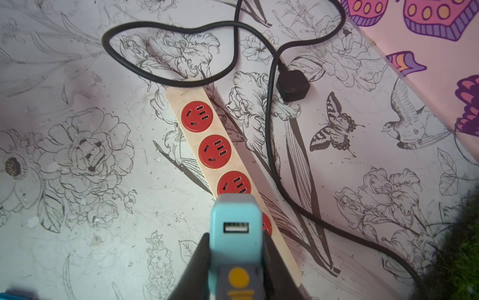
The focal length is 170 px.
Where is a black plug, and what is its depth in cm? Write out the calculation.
Pixel: (292, 83)
Opposite edges: (285, 70), (300, 99)
Apparent size = √((300 − 285)² + (99 − 70)²) = 33 px
Actual size ≈ 4.1 cm
Distance = focal length × actual size / apparent size = 170 × 4.1 / 33 = 21.1 cm
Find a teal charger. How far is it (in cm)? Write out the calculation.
Pixel: (237, 215)
Opposite edges: (209, 243), (262, 244)
Apparent size = √((262 − 209)² + (244 − 243)²) = 53 px
Actual size ≈ 2.5 cm
Distance = focal length × actual size / apparent size = 170 × 2.5 / 53 = 8.0 cm
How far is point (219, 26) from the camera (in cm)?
26.1
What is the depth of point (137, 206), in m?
0.199
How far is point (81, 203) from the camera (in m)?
0.194
